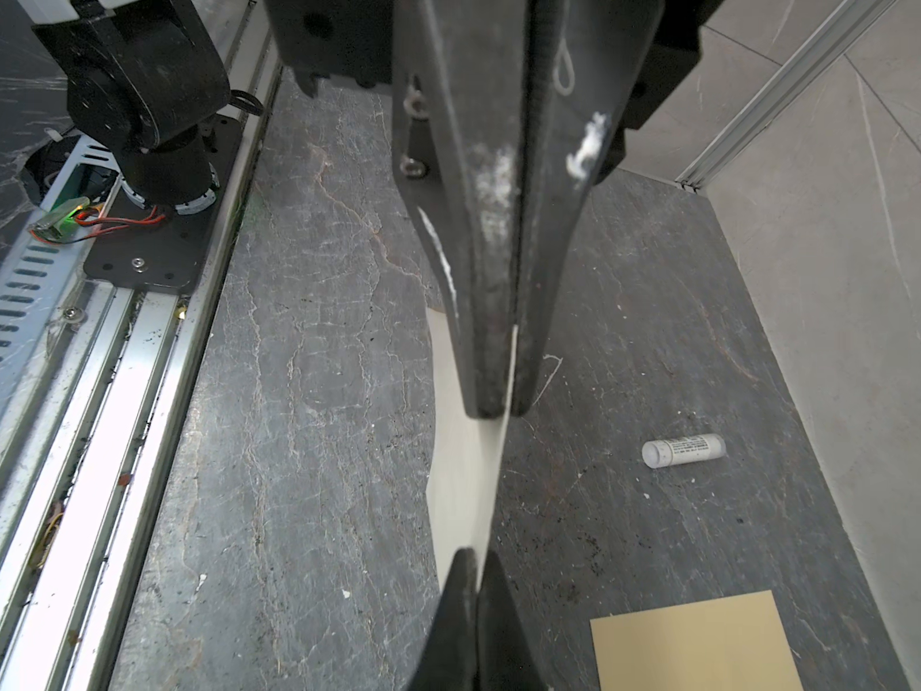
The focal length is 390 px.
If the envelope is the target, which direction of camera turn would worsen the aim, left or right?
left
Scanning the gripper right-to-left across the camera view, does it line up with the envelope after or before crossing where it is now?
before
